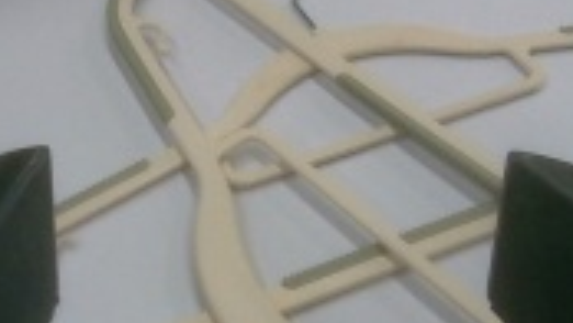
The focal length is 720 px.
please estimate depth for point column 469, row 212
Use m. 0.281 m
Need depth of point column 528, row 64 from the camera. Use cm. 33.6 cm
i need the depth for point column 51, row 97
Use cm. 31.8 cm
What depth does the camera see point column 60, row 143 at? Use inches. 11.7 in
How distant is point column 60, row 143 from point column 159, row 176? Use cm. 4.9 cm
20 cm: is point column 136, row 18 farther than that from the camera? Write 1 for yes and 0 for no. 1
